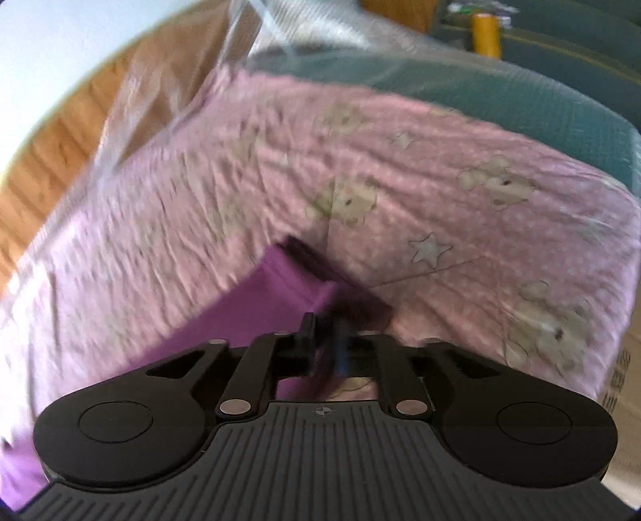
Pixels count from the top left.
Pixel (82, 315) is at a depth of 277 mm.
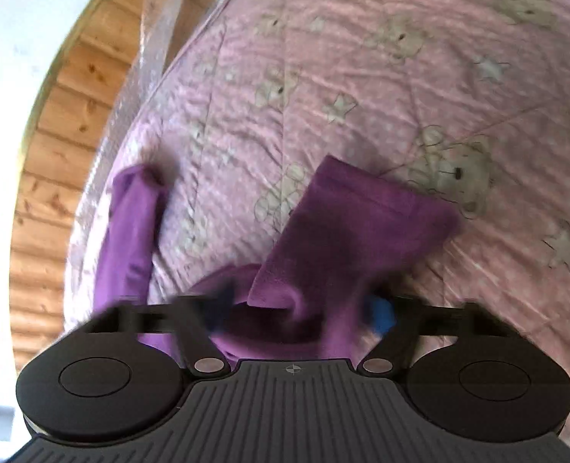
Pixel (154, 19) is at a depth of 383 mm.
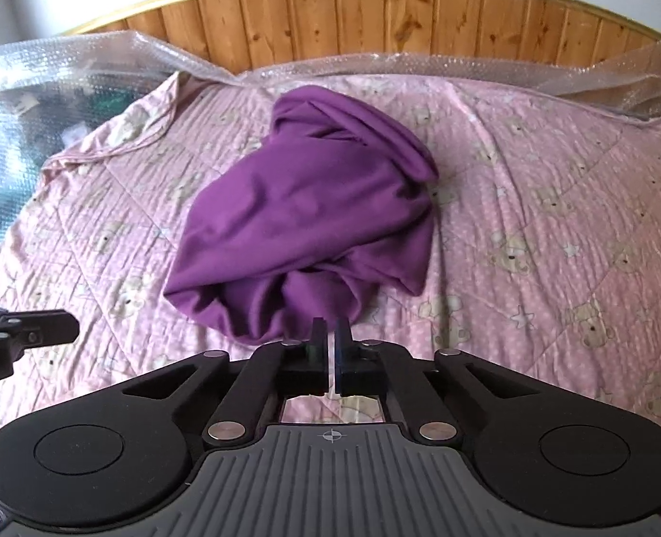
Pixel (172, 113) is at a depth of 597 mm.
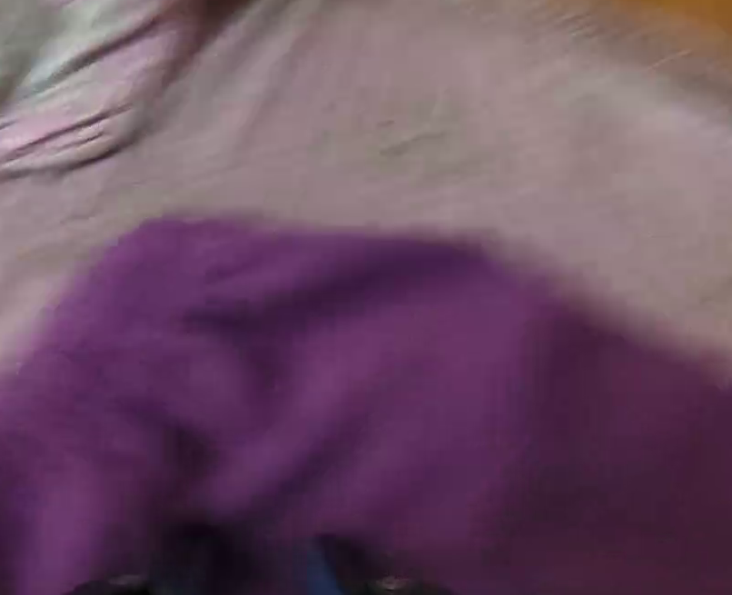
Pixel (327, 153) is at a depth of 296 mm.
